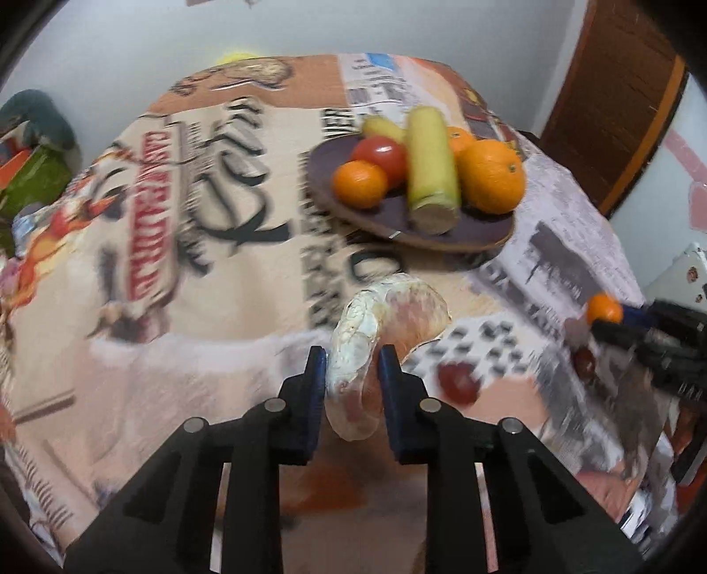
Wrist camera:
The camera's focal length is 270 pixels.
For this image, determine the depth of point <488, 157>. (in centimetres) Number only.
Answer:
18.1
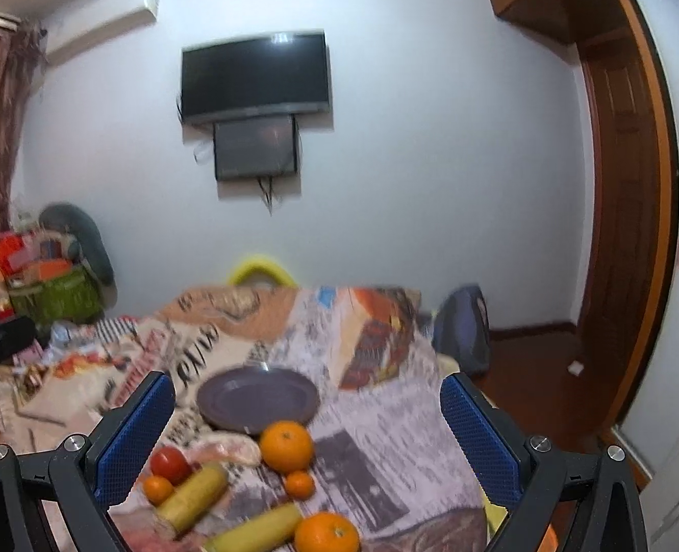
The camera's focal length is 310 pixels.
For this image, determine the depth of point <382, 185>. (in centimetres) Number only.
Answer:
150.6
